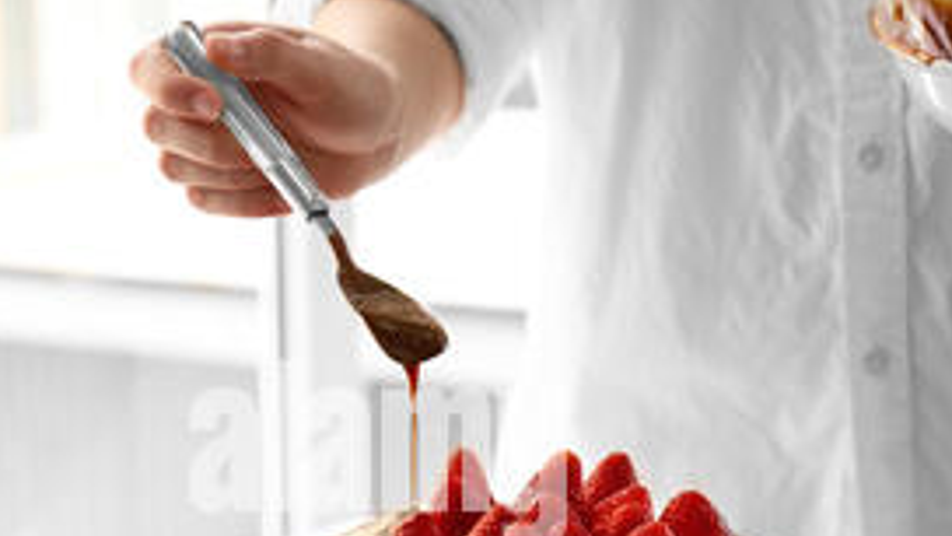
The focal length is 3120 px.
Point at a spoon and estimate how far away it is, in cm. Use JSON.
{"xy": [313, 208], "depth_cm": 124.4}
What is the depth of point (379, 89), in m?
1.360
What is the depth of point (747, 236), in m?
1.470
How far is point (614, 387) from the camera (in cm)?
151.2
